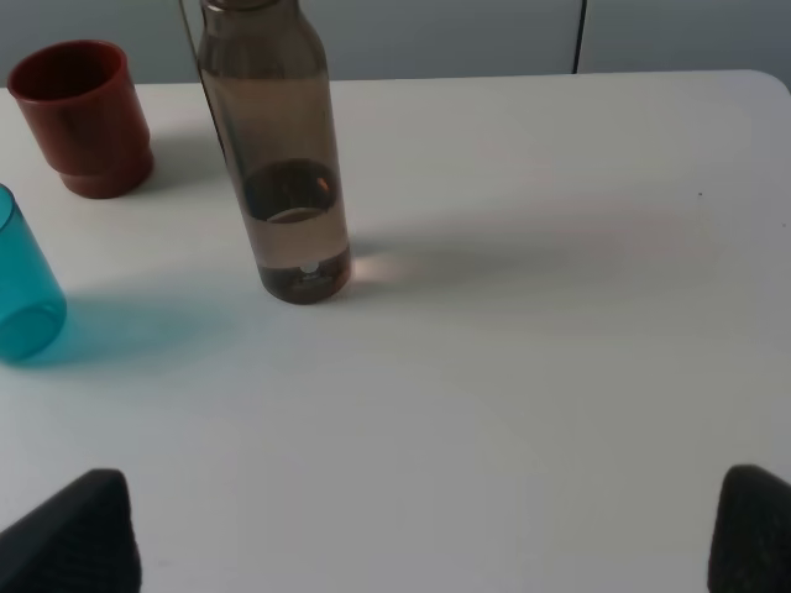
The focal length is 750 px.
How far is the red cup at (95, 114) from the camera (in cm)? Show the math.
Real size ~ 7.3 cm
Opposite edges: (38, 144), (137, 94)
Size in the image = sqrt((137 - 38)**2 + (144 - 94)**2) = 111 px
Depth = focal length * real size / size in the image = 750 * 7.3 / 111 = 49.3 cm
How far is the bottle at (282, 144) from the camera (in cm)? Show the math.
Real size ~ 5.9 cm
Opposite edges: (225, 160), (334, 131)
Size in the image = sqrt((334 - 225)**2 + (160 - 131)**2) = 113 px
Depth = focal length * real size / size in the image = 750 * 5.9 / 113 = 39.2 cm
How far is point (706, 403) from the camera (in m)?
0.421
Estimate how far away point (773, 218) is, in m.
0.518
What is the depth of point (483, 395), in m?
0.426
